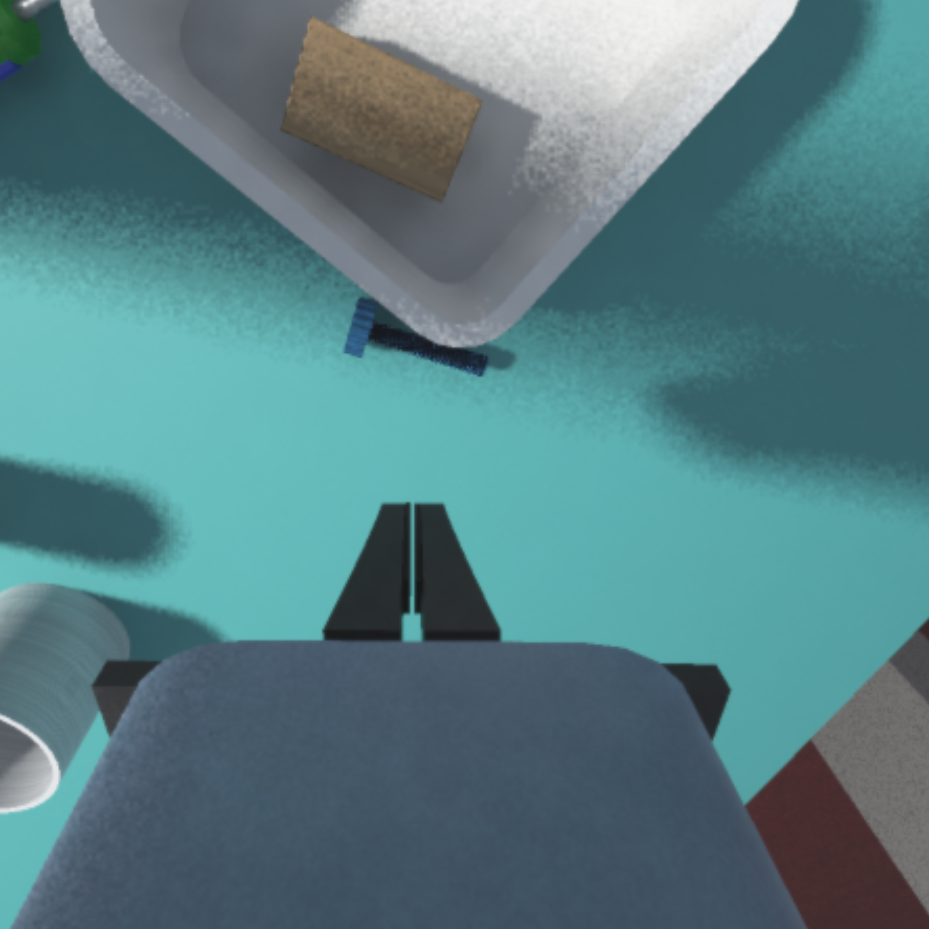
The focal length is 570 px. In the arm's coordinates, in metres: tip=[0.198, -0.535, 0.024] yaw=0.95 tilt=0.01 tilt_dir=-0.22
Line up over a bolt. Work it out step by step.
Bolt: at (406, 342)
Going straight down, the gripper lands at: (412, 360)
Error right in the image ≈ -0.002 m
Error up in the image ≈ 0.013 m
Image right, in the arm's axes = (cos(yaw), sin(yaw)) = (cos(0.95), sin(0.95)) = (0.582, 0.813)
Image up, in the arm's axes = (-sin(yaw), cos(yaw)) = (-0.813, 0.582)
Move = error right × image right + error up × image up = -0.002 × (0.582, 0.813) + 0.013 × (-0.813, 0.582) = (-0.012, 0.006) m
New position = tip + move = (0.198, -0.535) + (-0.012, 0.006) = (0.186, -0.529) m
Distance to move = √((-0.012)² + 0.006²) = 0.013 m
Lined up already (within 0.02 m)? 0.013 < 0.02, so yes
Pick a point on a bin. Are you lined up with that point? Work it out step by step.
Bin: at (471, 15)
Going straight down, the gripper lands at: (412, 360)
Error right in the image ≈ 0.021 m
Error up in the image ≈ 0.126 m
Image right, in the arm's axes = (cos(yaw), sin(yaw)) = (cos(0.95), sin(0.95)) = (0.582, 0.813)
Image up, in the arm's axes = (-sin(yaw), cos(yaw)) = (-0.813, 0.582)
Move = error right × image right + error up × image up = 0.021 × (0.582, 0.813) + 0.126 × (-0.813, 0.582) = (-0.090, 0.090) m
New position = tip + move = (0.198, -0.535) + (-0.090, 0.090) = (0.108, -0.445) m
Distance to move = √((-0.090)² + 0.090²) = 0.127 m
Lined up (within 0.02 m)? 0.127 ≥ 0.02, so no
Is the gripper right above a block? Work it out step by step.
Block: at (377, 111)
Going straight down, the gripper lands at: (412, 360)
Error right in the image ≈ -0.011 m
Error up in the image ≈ 0.095 m
Image right, in the arm's axes = (cos(yaw), sin(yaw)) = (cos(0.95), sin(0.95)) = (0.582, 0.813)
Image up, in the arm's axes = (-sin(yaw), cos(yaw)) = (-0.813, 0.582)
Move = error right × image right + error up × image up = -0.011 × (0.582, 0.813) + 0.095 × (-0.813, 0.582) = (-0.084, 0.046) m
New position = tip + move = (0.198, -0.535) + (-0.084, 0.046) = (0.114, -0.489) m
Distance to move = √((-0.084)² + 0.046²) = 0.096 m
Lined up (within 0.02 m)? 0.096 ≥ 0.02, so no
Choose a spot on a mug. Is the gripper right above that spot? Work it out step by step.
Mug: at (13, 681)
Going straight down, the gripper lands at: (412, 360)
Error right in the image ≈ -0.183 m
Error up in the image ≈ -0.136 m
Image right, in the arm's axes = (cos(yaw), sin(yaw)) = (cos(0.95), sin(0.95)) = (0.582, 0.813)
Image up, in the arm's axes = (-sin(yaw), cos(yaw)) = (-0.813, 0.582)
Move = error right × image right + error up × image up = -0.183 × (0.582, 0.813) + (-0.136) × (-0.813, 0.582) = (0.004, -0.228) m
New position = tip + move = (0.198, -0.535) + (0.004, -0.228) = (0.202, -0.763) m
Distance to move = √(0.004² + (-0.228)²) = 0.228 m
Lined up (within 0.02 m)? 0.228 ≥ 0.02, so no
